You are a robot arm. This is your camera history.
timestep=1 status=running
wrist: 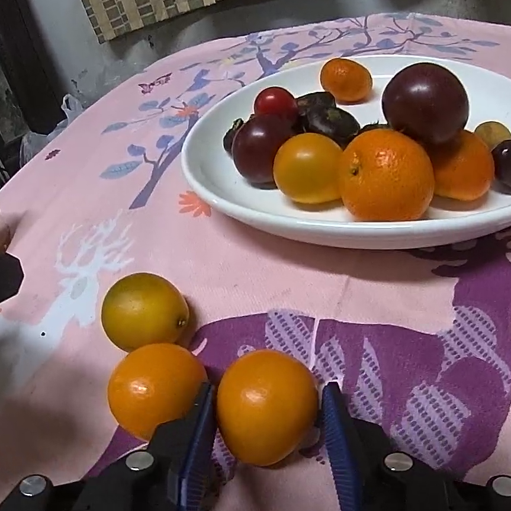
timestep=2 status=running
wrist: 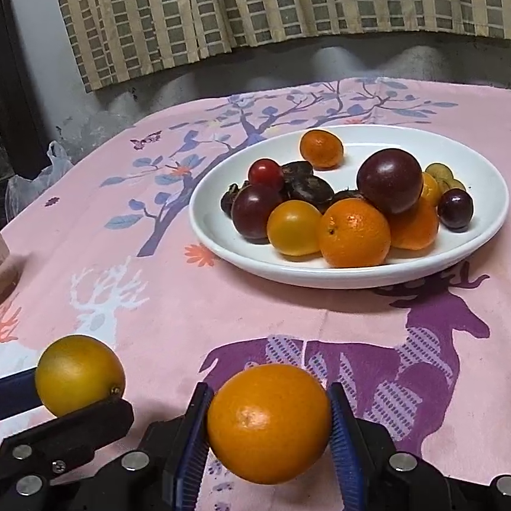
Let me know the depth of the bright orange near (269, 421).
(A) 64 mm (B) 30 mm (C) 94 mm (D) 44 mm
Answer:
(C) 94 mm
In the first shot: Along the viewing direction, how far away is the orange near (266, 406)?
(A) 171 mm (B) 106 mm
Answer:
(B) 106 mm
